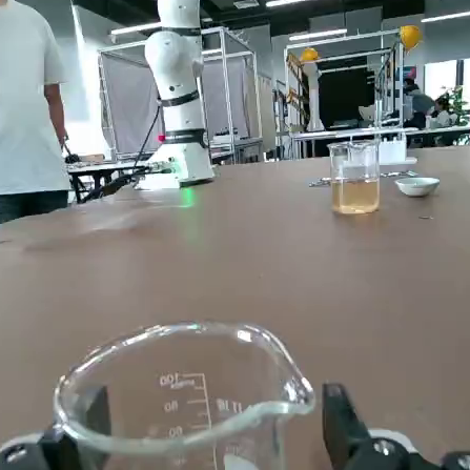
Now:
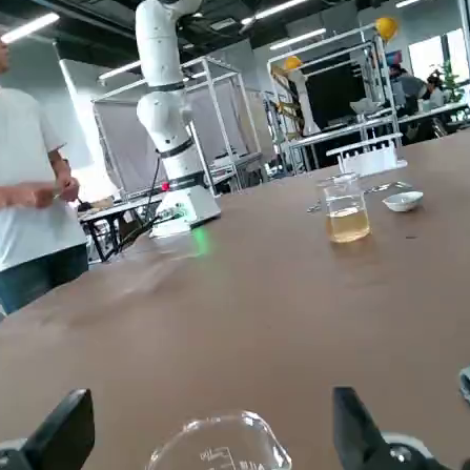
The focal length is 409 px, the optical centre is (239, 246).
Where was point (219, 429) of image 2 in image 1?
[199, 341]
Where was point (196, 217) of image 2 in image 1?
[188, 175]
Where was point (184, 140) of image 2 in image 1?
[190, 91]
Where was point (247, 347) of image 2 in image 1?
[232, 292]
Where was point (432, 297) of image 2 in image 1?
[456, 270]
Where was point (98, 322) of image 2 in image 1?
[61, 251]
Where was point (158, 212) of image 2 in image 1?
[148, 164]
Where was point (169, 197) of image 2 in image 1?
[163, 149]
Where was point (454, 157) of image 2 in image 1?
[466, 162]
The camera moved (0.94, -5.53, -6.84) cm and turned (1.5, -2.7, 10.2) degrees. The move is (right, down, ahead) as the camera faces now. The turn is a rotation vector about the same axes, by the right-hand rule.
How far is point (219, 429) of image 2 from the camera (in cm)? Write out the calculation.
Same point in image 1: (199, 341)
Lens distortion: small
Without the rotation = (199, 341) rotated by (-1.5, 2.7, -10.2) degrees = (237, 356)
Disparity in y = 356 - 429 = -73 px
Pixels from centre = 356 - 246 = 110 px
Depth = (focal length × move down - pixels from centre × move ahead) / disparity = (409 × (-5.53) - 110 × (-6.84)) / (-73) = (-2261.77 - (-752.4)) / (-73) = -1509.37 / (-73) = 20.7 cm
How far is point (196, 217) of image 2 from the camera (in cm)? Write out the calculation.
Same point in image 1: (188, 175)
Lens distortion: small
Without the rotation = (188, 175) rotated by (-1.5, 2.7, -10.2) degrees = (197, 195)
Disparity in y = 195 - 217 = -22 px
Pixels from centre = 195 - 246 = -51 px
Depth = (focal length × move down - pixels from centre × move ahead) / disparity = (409 × (-5.53) - (-51) × (-6.84)) / (-22) = (-2261.77 - 348.84) / (-22) = -2610.61 / (-22) = 118.7 cm
